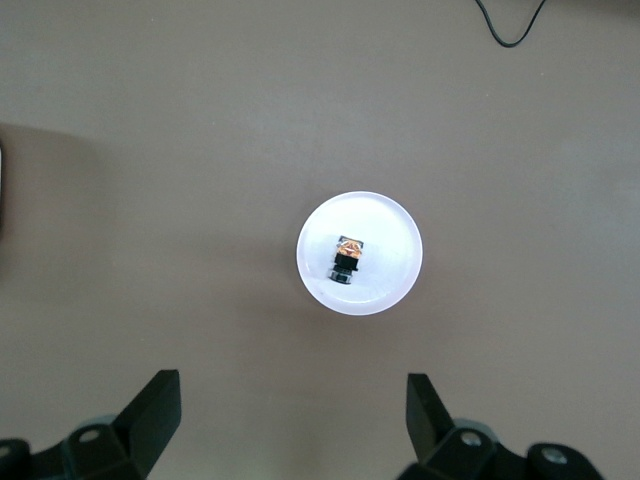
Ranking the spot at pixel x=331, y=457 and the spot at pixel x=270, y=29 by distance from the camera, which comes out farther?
spot at pixel x=331, y=457
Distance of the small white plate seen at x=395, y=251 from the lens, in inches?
23.0
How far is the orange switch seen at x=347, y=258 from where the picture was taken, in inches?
22.0
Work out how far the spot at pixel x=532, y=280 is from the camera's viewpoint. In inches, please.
23.5
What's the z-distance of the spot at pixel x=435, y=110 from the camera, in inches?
22.0
